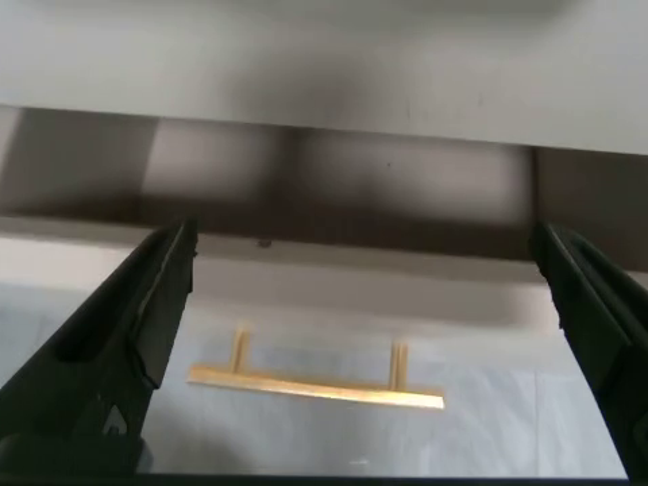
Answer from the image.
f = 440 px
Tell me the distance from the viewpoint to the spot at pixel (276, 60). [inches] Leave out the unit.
6.8
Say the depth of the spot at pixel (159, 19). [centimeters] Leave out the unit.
16.0
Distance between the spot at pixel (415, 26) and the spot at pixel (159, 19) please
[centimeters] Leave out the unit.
9.2
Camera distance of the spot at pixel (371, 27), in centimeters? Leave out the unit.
15.4
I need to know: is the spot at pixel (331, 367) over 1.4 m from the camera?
No
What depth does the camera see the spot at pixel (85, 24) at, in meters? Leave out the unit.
0.162
